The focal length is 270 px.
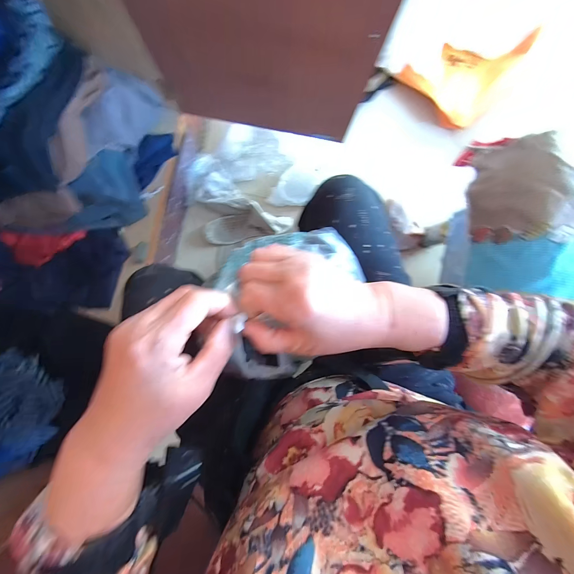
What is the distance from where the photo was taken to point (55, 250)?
0.590 m

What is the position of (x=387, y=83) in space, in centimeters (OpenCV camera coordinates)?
(32.1, -64.6, 84.9)

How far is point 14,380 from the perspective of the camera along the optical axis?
53.0cm

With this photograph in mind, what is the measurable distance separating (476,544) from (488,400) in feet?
1.066

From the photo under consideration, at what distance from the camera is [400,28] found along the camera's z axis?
740 millimetres

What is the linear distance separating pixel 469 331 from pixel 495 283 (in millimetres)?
307

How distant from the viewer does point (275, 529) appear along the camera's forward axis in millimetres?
206

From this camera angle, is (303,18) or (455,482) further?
(303,18)

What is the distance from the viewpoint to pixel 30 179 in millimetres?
449

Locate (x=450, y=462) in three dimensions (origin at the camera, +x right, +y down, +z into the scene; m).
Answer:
(0.122, 0.130, 0.199)

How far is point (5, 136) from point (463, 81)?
110.9 centimetres

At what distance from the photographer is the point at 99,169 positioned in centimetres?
53.6

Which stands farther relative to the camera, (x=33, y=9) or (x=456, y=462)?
(x=33, y=9)

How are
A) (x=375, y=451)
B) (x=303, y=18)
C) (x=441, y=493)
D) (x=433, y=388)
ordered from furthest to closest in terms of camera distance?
(x=303, y=18) > (x=433, y=388) > (x=375, y=451) > (x=441, y=493)

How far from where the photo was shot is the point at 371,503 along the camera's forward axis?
0.654 ft

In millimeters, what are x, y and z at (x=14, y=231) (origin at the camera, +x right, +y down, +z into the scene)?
(-557, -113, 547)

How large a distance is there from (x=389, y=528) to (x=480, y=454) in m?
0.083

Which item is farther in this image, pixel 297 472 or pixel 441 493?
pixel 297 472

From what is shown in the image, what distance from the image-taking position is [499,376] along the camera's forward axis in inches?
9.06

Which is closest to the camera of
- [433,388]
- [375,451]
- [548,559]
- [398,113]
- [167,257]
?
[548,559]

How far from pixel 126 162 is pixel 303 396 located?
589mm

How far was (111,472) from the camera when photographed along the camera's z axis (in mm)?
169

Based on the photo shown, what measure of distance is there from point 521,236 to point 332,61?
0.437 meters
